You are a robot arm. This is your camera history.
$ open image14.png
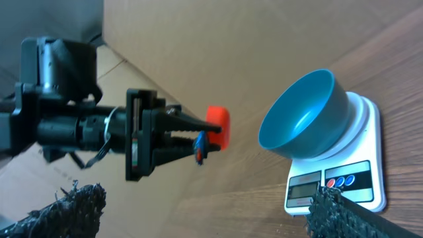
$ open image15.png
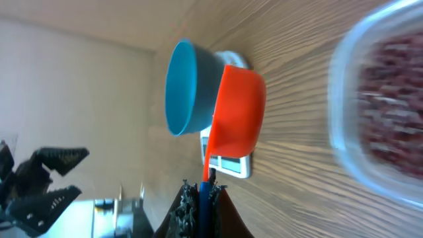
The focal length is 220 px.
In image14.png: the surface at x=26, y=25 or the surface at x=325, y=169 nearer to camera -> the surface at x=325, y=169
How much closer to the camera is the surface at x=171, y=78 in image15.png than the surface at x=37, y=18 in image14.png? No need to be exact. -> 1884 mm
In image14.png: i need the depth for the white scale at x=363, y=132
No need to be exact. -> 309 mm
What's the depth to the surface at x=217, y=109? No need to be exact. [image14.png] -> 288 mm
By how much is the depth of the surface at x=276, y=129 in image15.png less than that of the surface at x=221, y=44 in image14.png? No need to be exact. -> 424 mm
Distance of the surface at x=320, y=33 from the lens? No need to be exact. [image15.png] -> 248 mm
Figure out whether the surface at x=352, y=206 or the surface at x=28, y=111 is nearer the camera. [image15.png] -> the surface at x=352, y=206
